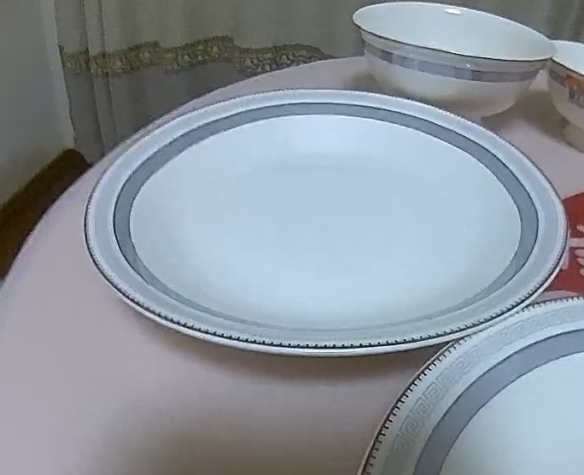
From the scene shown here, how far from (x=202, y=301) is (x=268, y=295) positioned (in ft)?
0.08

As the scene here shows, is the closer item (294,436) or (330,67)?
(294,436)

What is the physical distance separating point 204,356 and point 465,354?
0.291 feet

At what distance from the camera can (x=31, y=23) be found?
1384 mm

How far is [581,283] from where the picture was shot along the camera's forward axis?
0.21 meters

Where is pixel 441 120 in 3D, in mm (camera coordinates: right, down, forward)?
(78, -67, 281)

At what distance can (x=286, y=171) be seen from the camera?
0.26 m

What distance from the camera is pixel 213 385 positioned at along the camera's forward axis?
169 millimetres

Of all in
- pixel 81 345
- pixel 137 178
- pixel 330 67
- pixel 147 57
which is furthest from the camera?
pixel 147 57

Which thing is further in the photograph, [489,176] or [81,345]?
[489,176]

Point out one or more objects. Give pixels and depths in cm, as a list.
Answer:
- table (114, 443): 15.3 cm

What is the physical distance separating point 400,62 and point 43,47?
4.987 ft

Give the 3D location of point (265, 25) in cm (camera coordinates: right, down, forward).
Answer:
(-8.1, -53.2, 125.3)

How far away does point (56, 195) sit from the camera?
1.59 meters

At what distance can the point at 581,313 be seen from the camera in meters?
0.15

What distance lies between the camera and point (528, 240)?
201 mm

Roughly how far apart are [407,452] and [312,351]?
0.05 metres

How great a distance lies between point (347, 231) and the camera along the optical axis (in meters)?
0.23
